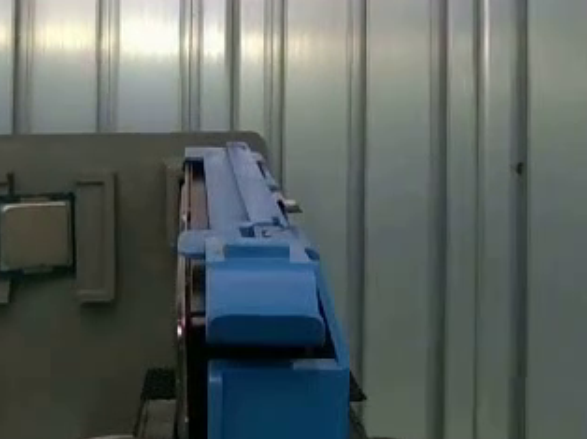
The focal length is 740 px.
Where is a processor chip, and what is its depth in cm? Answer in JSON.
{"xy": [36, 234], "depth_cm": 33.4}
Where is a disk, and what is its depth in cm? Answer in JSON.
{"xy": [257, 370], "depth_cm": 10.9}
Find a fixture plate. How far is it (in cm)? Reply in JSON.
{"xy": [90, 410], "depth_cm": 34.2}
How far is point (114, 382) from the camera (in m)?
0.342
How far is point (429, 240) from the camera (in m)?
0.359
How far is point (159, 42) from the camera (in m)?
0.357
